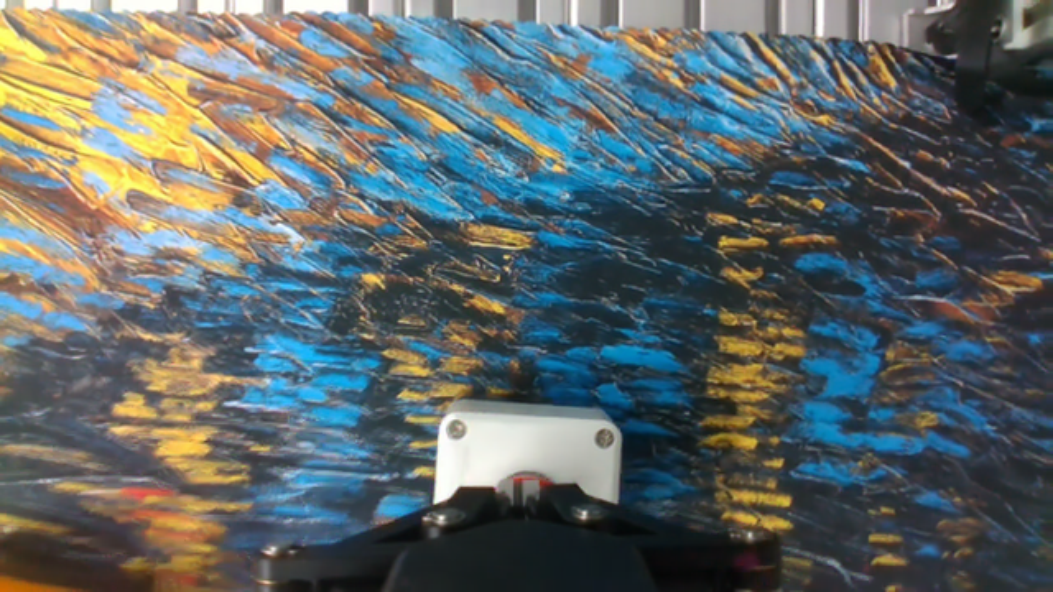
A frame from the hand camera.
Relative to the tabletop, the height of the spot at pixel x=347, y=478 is 0 mm.
